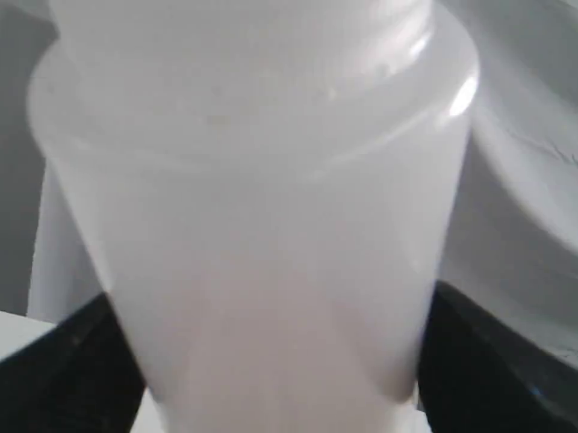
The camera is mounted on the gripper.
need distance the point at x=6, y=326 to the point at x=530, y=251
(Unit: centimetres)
103.1 cm

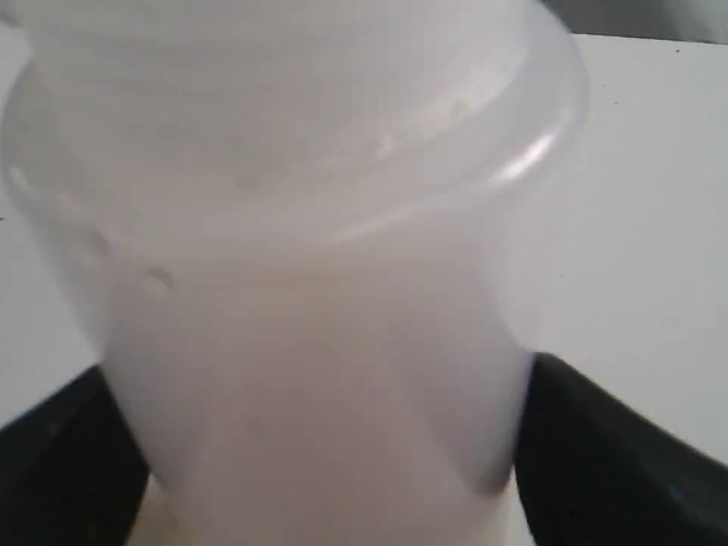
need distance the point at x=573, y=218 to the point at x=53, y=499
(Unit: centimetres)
24.2 cm

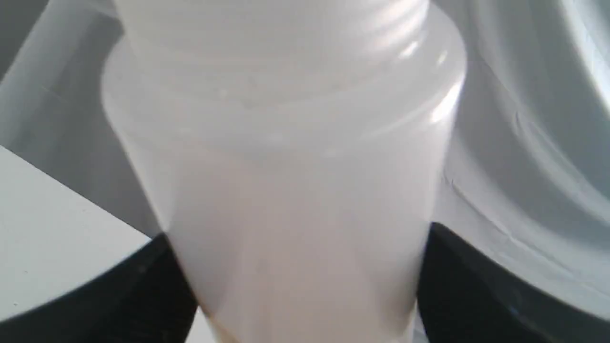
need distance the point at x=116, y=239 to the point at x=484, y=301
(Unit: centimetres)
35.2 cm

